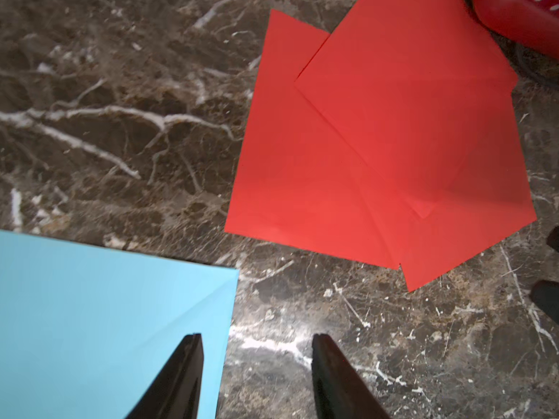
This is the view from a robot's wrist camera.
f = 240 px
Does the camera see point (x=393, y=294) at a greater distance than point (x=68, y=145)? -> yes
Do you think point (x=522, y=316) or point (x=179, y=47) is closer to the camera? -> point (x=179, y=47)
Which of the two, point (x=312, y=130) or point (x=465, y=238), is further from the camera? -> point (x=465, y=238)
How far is point (x=255, y=167) from me, looking through this camera, in millimeters? -> 216 mm
How far off is point (x=255, y=167) from point (x=393, y=294), in millimeters? -> 192 mm
what's the real distance point (x=465, y=238) to point (x=312, y=130)
(in millimeters) -> 211 mm
Can you measure point (x=68, y=145) to point (x=179, y=47), in millimeters? -> 115 mm
